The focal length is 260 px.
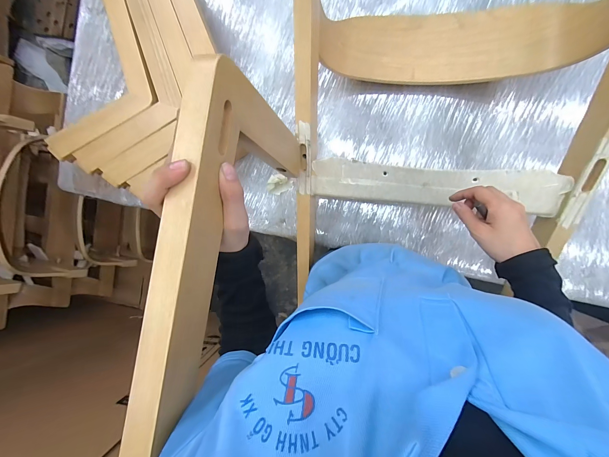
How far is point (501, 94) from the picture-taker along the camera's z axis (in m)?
0.568

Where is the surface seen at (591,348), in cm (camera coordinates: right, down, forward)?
(19.4, 8.1, 17.4)

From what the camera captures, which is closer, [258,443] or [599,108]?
[258,443]

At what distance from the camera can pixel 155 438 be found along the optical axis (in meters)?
0.196

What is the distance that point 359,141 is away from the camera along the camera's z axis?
622 millimetres

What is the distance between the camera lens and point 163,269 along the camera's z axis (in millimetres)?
200

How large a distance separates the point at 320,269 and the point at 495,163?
1.517ft

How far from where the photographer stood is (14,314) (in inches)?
41.39

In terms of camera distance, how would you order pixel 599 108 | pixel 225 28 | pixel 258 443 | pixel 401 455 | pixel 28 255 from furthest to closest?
pixel 28 255 → pixel 225 28 → pixel 599 108 → pixel 258 443 → pixel 401 455

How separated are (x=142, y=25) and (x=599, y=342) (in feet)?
7.288

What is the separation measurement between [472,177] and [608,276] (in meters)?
0.401

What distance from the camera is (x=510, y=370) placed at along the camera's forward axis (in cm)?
15.6

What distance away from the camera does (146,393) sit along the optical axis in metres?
0.197

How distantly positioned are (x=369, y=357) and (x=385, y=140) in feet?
1.825

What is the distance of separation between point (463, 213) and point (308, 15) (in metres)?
0.393

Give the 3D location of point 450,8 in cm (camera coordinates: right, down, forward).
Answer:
(33.4, -50.4, 58.9)

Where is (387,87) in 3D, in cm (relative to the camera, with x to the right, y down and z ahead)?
(19.5, -33.2, 60.4)

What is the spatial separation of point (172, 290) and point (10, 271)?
1.207 metres

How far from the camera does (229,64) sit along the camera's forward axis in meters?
0.223

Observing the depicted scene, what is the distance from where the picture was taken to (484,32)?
0.529 m

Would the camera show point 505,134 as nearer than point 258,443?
No

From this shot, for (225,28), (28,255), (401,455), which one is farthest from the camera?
(28,255)
